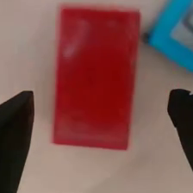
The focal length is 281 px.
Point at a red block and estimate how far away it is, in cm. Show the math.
Location: (96, 77)
Endpoints: (89, 146), (100, 7)
Size in the image = √((100 - 89)² + (146 - 7)²) = 139 px
Physical size ≈ 6.1 cm
Depth = focal length · physical size / size in the image = 281 · 6.1 / 139 = 12.3 cm
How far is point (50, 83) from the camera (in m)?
0.134
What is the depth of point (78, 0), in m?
0.130
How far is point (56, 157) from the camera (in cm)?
13.9
